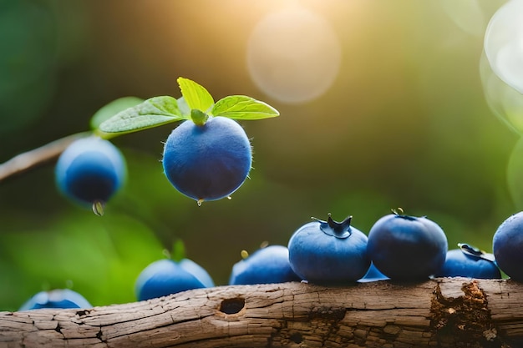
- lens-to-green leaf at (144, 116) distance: 13.5 cm
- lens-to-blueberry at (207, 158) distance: 13.0 cm
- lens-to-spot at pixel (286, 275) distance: 14.6 cm
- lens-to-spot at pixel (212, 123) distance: 13.4 cm
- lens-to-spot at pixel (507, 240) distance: 13.3 cm
